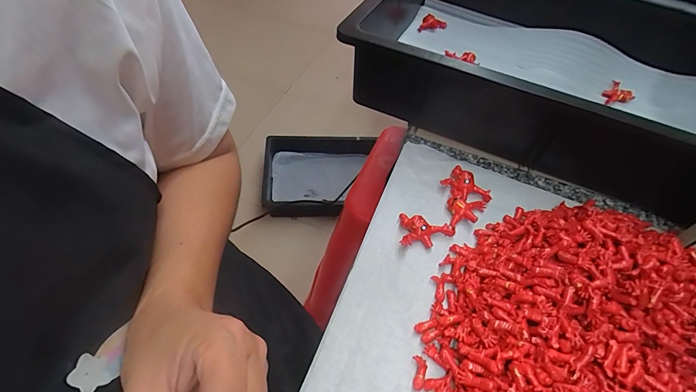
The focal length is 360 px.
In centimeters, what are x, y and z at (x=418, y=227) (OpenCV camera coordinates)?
(6.2, 2.7, 31.4)

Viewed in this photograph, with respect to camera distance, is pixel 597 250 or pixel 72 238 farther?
pixel 597 250

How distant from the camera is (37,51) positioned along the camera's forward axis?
0.533ft

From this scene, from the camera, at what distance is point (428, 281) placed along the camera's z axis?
29.2cm

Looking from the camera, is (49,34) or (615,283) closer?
(49,34)

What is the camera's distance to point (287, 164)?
4.306ft

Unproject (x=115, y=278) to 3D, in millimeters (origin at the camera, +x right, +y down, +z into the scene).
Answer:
(-127, 45, 195)

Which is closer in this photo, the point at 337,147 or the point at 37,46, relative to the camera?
the point at 37,46

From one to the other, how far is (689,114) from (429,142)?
1.135 feet

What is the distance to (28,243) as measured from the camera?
0.542 ft

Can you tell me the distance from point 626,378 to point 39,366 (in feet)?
1.107

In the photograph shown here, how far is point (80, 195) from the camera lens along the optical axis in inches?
7.24

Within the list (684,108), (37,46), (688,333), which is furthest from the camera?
(684,108)

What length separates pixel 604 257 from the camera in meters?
0.268

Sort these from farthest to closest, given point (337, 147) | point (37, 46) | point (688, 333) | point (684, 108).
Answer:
1. point (337, 147)
2. point (684, 108)
3. point (688, 333)
4. point (37, 46)

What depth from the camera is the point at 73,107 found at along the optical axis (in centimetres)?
18.1

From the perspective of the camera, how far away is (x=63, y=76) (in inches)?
6.91

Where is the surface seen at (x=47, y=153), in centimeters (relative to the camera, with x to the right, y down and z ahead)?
(-14.4, -2.0, 17.2)

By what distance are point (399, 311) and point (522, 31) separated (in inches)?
18.59

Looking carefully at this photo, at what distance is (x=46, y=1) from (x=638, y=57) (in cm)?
60.0

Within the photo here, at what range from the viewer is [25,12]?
0.156 metres

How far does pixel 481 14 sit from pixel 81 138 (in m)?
0.536

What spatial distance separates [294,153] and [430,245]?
1071 mm
